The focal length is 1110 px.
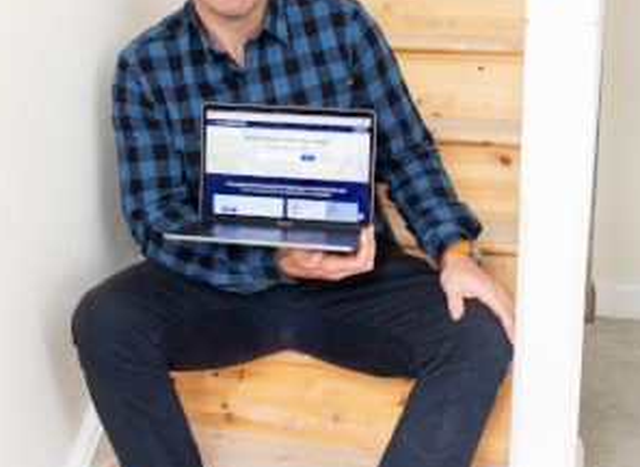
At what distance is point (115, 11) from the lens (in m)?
1.82

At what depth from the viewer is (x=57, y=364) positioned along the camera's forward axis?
167cm

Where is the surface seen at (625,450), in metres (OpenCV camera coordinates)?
(0.71, 0.50, 2.52)

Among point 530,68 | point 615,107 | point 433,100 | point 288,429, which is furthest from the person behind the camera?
point 615,107

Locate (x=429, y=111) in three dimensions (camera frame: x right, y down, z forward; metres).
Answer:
(0.22, -0.24, 2.21)

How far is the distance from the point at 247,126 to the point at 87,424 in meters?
0.56

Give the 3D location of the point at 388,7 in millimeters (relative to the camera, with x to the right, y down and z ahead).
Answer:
(151, -499, 2445)

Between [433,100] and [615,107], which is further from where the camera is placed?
[615,107]

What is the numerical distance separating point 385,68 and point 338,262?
0.40 meters

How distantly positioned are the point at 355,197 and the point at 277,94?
0.31 metres

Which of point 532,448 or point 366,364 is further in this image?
point 366,364

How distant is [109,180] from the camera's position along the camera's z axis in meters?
1.82

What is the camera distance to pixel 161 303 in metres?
1.62

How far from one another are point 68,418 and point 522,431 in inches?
28.3

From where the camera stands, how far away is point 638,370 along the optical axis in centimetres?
303

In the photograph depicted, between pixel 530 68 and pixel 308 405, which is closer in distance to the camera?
pixel 530 68

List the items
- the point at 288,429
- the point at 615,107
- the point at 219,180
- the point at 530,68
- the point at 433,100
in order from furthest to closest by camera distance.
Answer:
the point at 615,107
the point at 433,100
the point at 288,429
the point at 219,180
the point at 530,68

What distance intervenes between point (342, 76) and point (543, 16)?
579mm

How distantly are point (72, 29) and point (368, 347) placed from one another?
65 centimetres

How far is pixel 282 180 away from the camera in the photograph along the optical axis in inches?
61.0

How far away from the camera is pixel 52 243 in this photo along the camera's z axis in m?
1.65

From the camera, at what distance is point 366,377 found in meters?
1.80

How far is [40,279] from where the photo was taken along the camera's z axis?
162cm
